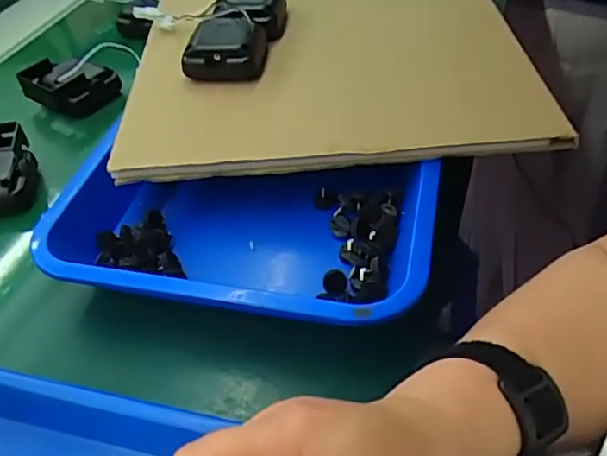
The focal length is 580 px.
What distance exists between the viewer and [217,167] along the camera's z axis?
16.54 inches

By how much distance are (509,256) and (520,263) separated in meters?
0.042

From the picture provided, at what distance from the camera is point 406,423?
215 mm

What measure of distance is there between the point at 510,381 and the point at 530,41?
2.568 ft

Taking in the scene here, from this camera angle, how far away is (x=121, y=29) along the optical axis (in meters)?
0.699

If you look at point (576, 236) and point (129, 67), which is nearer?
point (129, 67)

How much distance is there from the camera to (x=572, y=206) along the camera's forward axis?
1.161 metres

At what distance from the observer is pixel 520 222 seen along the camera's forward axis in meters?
1.162

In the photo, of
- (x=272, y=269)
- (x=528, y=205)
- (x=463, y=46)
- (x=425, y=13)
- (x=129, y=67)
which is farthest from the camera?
(x=528, y=205)

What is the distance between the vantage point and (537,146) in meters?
0.422

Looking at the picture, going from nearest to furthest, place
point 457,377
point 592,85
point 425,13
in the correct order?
point 457,377 < point 425,13 < point 592,85

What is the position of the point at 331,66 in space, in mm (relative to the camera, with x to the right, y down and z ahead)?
(39, -227, 819)

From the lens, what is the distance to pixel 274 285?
0.404m

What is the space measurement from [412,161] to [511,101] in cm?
67.7

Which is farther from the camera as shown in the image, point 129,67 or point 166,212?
point 129,67

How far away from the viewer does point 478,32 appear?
861 millimetres

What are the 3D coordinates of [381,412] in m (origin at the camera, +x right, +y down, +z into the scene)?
(0.029, 0.069, 0.219)

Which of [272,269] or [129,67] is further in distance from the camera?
[129,67]

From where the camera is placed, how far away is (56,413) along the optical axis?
0.333 m

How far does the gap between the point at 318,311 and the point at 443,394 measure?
98 mm

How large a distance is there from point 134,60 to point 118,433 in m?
0.421

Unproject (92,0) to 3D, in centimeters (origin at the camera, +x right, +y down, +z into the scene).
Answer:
(-27.9, -30.0, 76.1)

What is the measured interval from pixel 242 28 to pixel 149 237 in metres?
0.201
